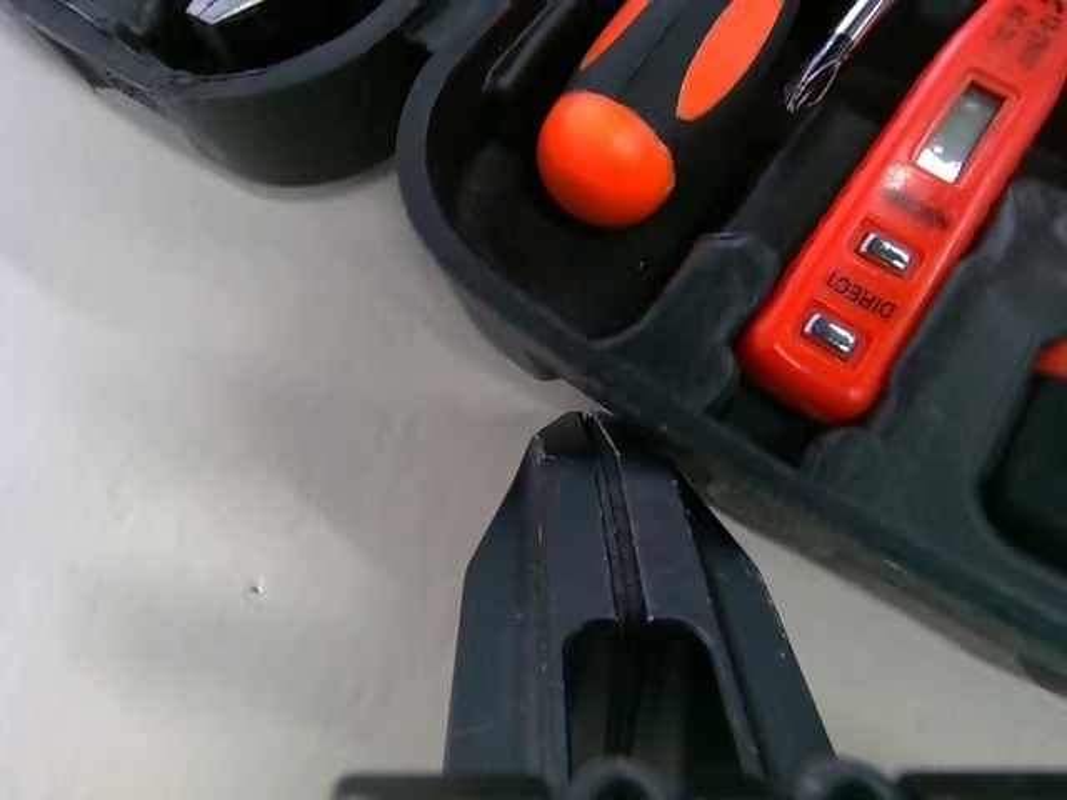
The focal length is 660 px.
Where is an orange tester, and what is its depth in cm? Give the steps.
Location: (899, 232)
Opposite edges: (861, 162), (976, 232)
Size in the image = sqrt((976 - 861)**2 + (232 - 162)**2) = 135 px
Real size ~ 1.9 cm
Distance = focal length * real size / size in the image = 660 * 1.9 / 135 = 9.3 cm
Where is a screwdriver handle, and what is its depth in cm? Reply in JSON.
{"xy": [644, 102], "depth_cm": 9.3}
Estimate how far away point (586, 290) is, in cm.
10.2
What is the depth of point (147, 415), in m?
0.107
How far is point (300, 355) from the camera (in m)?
0.109
